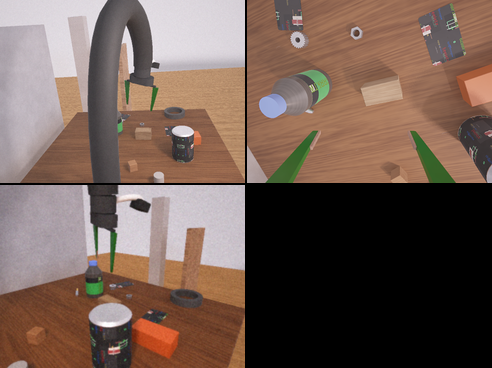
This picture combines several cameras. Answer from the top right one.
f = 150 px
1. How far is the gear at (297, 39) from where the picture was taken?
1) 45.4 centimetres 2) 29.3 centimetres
2
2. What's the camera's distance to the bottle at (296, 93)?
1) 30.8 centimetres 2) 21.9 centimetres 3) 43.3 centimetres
2
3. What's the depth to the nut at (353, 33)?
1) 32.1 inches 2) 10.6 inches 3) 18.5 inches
2
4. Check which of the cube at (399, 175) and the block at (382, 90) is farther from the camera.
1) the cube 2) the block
1
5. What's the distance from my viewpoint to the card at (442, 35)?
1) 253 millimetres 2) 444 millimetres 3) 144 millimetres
1
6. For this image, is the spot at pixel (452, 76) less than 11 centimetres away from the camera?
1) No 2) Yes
1
